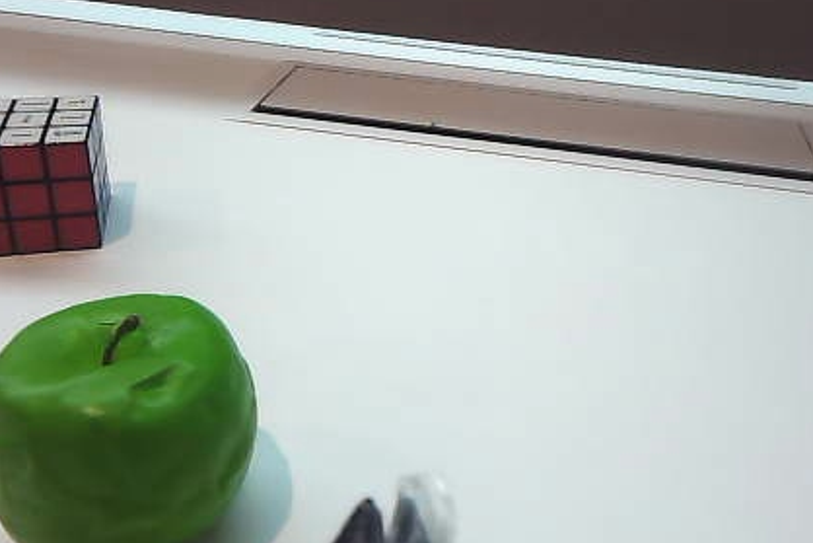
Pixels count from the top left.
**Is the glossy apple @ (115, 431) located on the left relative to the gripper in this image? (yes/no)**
Yes

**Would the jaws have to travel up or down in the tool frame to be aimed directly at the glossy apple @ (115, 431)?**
Move down.

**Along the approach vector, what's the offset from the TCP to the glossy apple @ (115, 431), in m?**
About 0.10 m along the axis.

